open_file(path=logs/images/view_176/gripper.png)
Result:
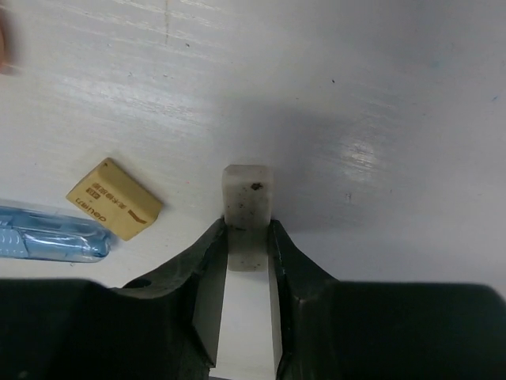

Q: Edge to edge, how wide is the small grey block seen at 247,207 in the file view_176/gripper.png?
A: approx. 1.9 centimetres
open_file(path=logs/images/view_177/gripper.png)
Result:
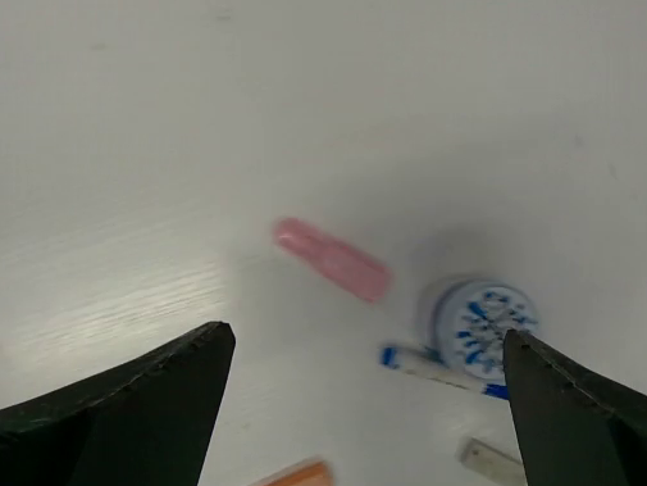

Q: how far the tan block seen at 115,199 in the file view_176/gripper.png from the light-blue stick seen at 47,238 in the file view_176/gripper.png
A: approx. 4.7 centimetres
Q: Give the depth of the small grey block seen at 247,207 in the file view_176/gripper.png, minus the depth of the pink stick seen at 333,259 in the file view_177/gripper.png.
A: -21.7 centimetres
